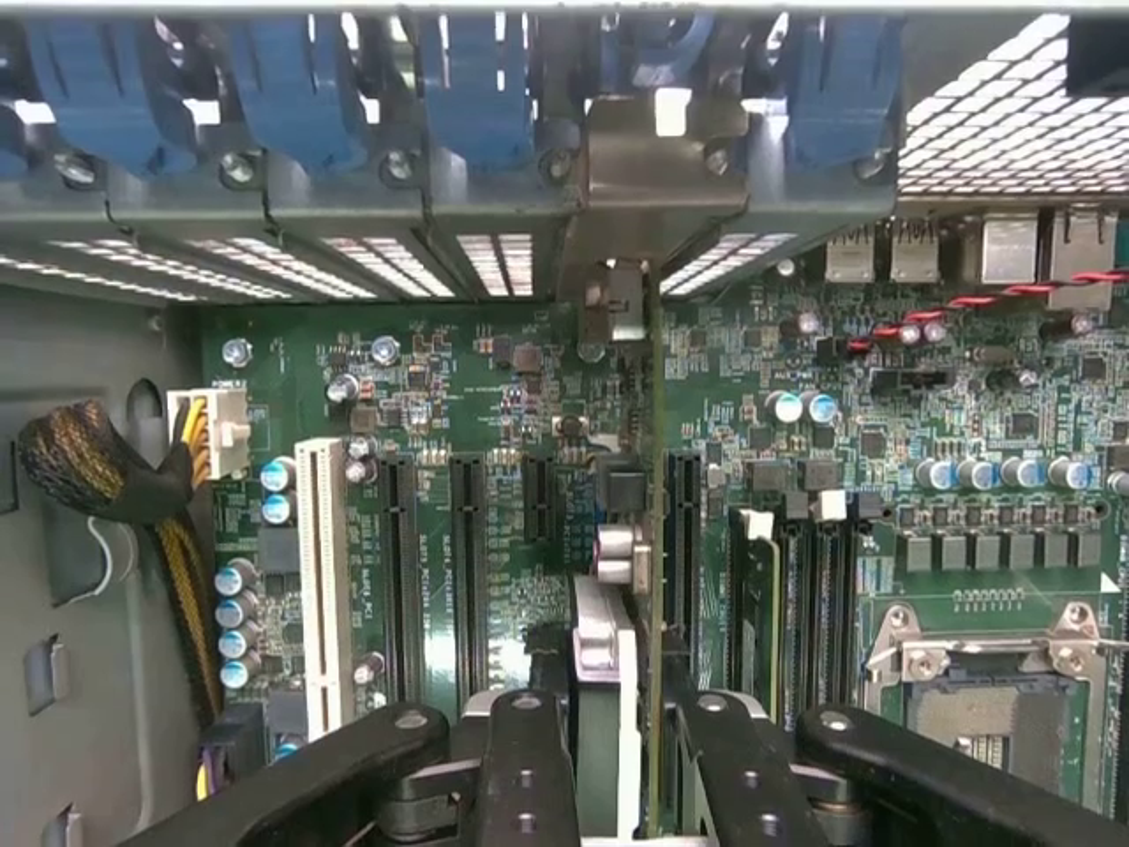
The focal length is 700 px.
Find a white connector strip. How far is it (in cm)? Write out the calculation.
Pixel: (320, 457)
Endpoints: (302, 589), (348, 588)
Size in pixels = sqrt((348 - 302)**2 + (589 - 588)**2) = 46 px
Real size ~ 1.2 cm
Depth = focal length * real size / size in pixels = 700 * 1.2 / 46 = 18.3 cm
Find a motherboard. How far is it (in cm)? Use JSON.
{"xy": [895, 533], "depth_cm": 20.6}
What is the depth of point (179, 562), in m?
0.183
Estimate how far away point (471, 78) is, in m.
0.074
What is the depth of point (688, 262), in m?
0.129
